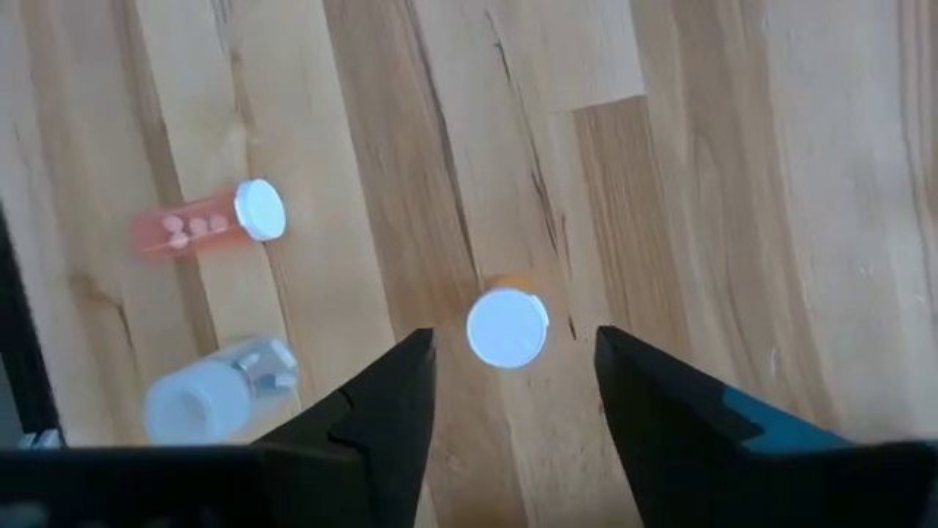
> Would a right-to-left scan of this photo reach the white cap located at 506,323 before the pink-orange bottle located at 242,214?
Yes.
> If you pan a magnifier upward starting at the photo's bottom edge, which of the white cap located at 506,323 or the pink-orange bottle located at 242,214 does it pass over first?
The white cap.
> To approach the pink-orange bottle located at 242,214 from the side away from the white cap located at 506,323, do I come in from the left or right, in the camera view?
Left.
